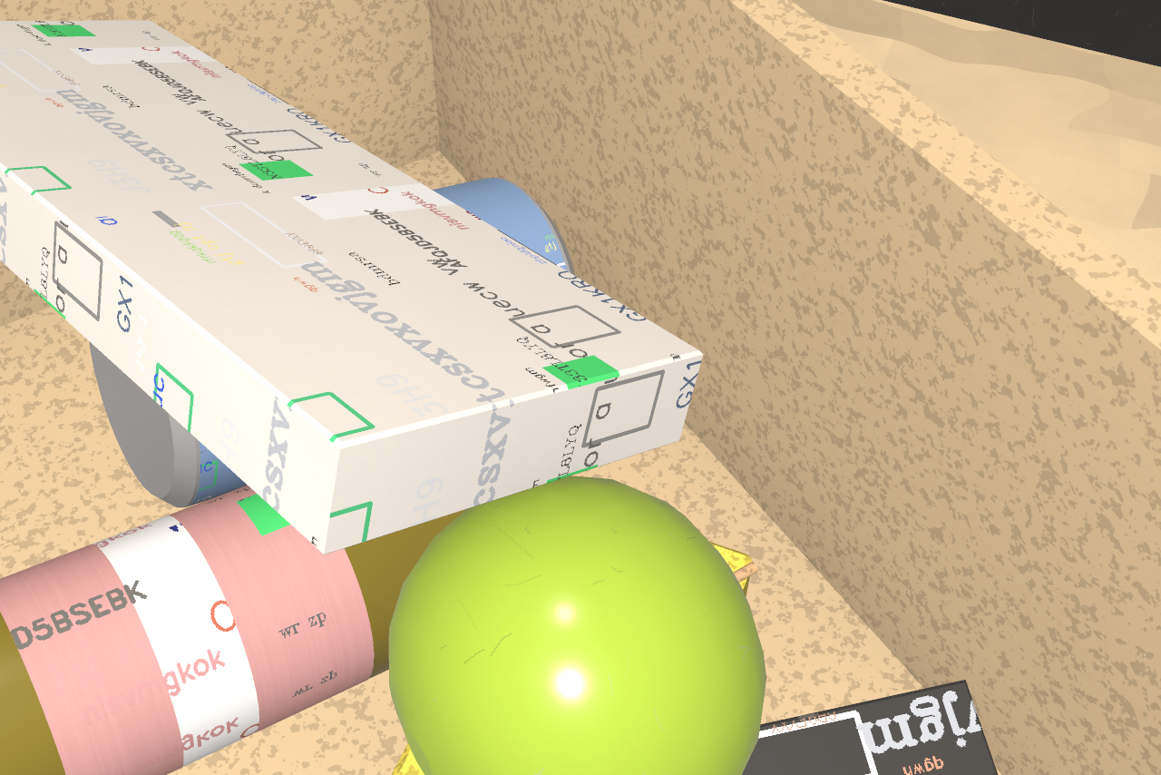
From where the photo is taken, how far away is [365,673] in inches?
13.68

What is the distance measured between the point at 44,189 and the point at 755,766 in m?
0.198

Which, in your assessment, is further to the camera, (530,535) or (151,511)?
(151,511)

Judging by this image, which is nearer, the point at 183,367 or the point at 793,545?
the point at 183,367

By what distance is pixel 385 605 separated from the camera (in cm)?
33.9

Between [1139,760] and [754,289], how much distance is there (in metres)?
0.159

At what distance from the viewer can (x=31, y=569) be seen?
324 mm

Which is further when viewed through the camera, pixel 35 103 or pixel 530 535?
pixel 35 103

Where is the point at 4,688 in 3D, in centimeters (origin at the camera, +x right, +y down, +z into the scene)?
(-12.3, 6.4, 29.6)

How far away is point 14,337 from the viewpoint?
0.497m

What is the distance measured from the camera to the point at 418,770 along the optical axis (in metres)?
0.350

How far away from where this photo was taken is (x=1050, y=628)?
345mm

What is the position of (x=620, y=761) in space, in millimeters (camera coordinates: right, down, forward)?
(7, 66, 244)

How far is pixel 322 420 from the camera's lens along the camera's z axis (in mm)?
233

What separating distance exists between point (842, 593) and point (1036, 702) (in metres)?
0.079

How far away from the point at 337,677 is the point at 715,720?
122mm

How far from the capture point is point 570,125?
45.6cm
